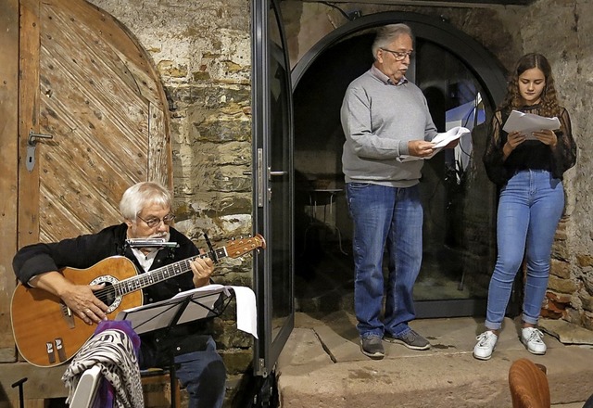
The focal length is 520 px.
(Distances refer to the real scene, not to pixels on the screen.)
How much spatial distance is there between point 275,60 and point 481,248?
2.15m

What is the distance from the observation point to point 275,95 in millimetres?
2982

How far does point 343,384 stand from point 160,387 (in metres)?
1.17

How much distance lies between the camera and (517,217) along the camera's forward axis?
289cm

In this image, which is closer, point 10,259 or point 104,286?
point 104,286

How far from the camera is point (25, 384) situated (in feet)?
9.05

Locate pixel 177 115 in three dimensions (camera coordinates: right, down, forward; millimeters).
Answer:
(-684, -508, 2988)

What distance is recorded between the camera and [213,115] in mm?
3014

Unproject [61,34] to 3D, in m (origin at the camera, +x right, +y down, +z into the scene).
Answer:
(-1.30, -0.94, 2.88)

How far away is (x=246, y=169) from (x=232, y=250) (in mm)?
797

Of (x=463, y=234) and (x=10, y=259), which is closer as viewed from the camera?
(x=10, y=259)

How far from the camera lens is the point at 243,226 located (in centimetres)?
310

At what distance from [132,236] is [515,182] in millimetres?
2078

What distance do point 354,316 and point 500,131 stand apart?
5.55ft

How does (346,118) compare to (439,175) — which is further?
(439,175)

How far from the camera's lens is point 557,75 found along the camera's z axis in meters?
3.51

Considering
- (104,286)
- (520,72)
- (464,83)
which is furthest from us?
(464,83)

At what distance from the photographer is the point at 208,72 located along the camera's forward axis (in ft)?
9.85

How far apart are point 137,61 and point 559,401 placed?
2959mm

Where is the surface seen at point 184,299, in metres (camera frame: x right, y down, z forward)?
(-0.44, 0.38, 2.07)

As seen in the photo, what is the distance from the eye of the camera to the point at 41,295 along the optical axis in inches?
90.9

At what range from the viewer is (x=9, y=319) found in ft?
9.68

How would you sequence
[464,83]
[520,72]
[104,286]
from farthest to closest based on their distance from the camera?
1. [464,83]
2. [520,72]
3. [104,286]
